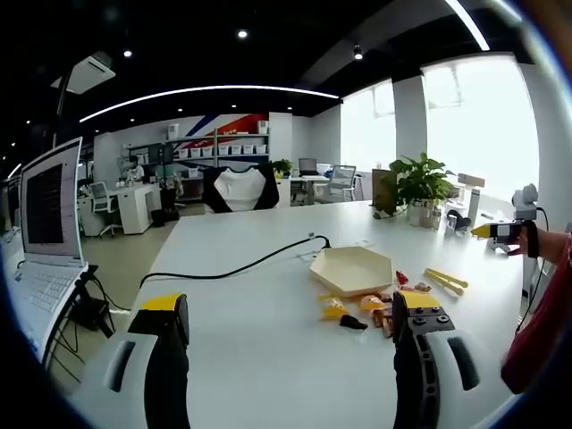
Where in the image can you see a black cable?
(234, 272)

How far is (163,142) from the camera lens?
391.6cm

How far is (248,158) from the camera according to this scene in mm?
4660

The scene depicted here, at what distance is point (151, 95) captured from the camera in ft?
7.530

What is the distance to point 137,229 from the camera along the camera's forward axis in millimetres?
2267

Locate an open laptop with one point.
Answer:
(45, 232)

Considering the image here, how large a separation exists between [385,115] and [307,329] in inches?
136.96

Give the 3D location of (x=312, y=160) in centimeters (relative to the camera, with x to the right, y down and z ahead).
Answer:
(37.9, -95.2, 336.2)

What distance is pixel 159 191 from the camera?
3.155 meters

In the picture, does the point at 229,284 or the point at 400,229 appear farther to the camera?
the point at 400,229

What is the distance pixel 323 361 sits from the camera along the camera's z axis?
209 millimetres

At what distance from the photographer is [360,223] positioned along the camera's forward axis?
0.829 m

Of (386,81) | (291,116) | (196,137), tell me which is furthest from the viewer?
(291,116)

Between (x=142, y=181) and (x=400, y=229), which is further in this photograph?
(x=142, y=181)

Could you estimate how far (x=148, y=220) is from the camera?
264.8 centimetres

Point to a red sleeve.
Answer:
(545, 331)

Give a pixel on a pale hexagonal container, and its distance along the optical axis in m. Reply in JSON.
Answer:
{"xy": [351, 270], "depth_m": 0.453}

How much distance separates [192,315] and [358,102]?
4205 mm

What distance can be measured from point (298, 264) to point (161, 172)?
400.6 cm

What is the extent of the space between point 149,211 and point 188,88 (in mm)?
2382

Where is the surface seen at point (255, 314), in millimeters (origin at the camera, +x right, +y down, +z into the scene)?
(-69, 191, 312)
